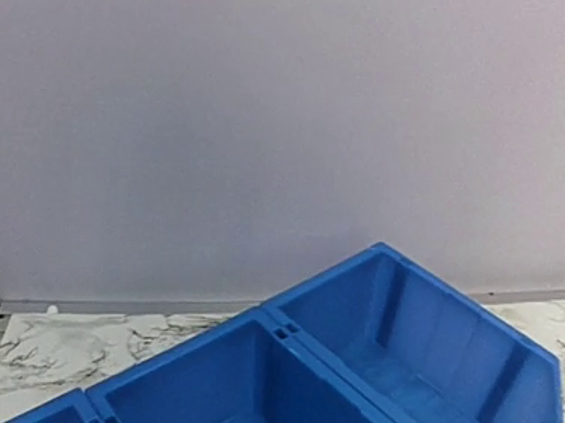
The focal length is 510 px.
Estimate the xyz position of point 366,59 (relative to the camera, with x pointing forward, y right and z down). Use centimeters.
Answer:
(45.3, 7.8, -14.0)

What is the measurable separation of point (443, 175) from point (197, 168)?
0.26 m

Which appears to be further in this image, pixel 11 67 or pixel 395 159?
pixel 395 159

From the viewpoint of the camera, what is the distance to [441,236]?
56.6 centimetres

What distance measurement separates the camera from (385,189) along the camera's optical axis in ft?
1.73

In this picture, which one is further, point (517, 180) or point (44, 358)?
point (517, 180)

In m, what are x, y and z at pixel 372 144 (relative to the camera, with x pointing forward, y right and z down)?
(0.498, 0.089, -0.067)

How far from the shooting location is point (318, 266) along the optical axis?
1.873 feet

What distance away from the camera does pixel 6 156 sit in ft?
1.52

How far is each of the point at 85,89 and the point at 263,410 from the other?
0.33 metres

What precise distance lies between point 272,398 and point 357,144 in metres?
0.25

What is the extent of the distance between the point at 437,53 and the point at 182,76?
23.8cm

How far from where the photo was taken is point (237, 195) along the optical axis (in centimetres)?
51.5

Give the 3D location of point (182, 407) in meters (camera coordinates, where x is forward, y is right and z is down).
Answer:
(0.377, -0.079, 0.154)

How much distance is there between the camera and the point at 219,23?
424mm

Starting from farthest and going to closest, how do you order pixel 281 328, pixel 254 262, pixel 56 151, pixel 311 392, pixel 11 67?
1. pixel 254 262
2. pixel 56 151
3. pixel 11 67
4. pixel 281 328
5. pixel 311 392

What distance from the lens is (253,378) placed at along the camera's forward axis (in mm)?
419

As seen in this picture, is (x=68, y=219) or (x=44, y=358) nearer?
(x=44, y=358)

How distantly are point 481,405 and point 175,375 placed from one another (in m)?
0.28

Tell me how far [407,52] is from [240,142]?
18.0cm

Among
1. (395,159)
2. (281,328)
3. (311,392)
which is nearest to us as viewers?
(311,392)

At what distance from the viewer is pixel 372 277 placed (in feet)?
1.58

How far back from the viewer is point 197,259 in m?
0.55
